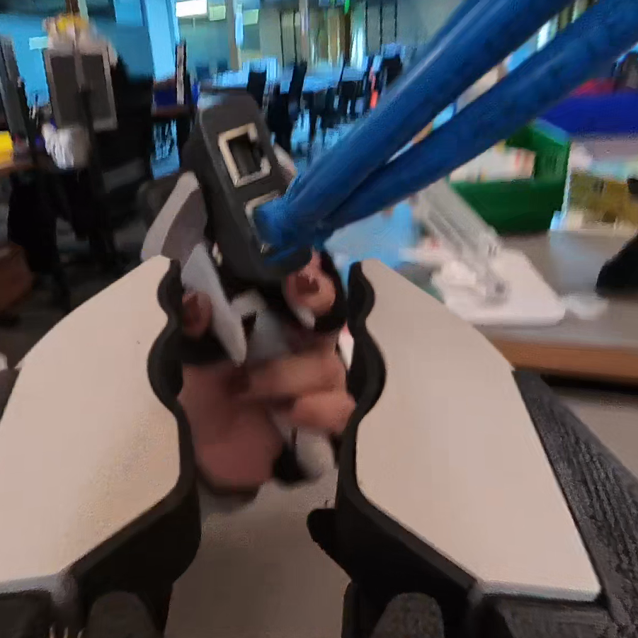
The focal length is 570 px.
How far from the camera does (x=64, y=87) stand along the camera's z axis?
81.67 inches

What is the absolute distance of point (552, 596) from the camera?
0.065 meters

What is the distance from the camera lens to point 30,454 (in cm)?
7.5

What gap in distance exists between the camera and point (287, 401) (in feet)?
0.872

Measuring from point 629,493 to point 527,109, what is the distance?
0.183 ft

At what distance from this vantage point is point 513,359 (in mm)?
574

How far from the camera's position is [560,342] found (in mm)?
559

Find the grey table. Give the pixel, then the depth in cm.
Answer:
(620, 326), 58.7 cm

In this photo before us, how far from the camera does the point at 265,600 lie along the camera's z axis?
0.365 metres

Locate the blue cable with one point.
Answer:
(514, 8)

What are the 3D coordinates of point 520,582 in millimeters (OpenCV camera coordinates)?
(22, 29, 66)

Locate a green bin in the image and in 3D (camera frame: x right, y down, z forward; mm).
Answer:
[517,187], at (275, -189, 835)

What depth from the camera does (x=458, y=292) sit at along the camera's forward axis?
66.3cm

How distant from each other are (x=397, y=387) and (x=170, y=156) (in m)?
4.826

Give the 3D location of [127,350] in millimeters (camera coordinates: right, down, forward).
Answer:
(-33, 5, 95)
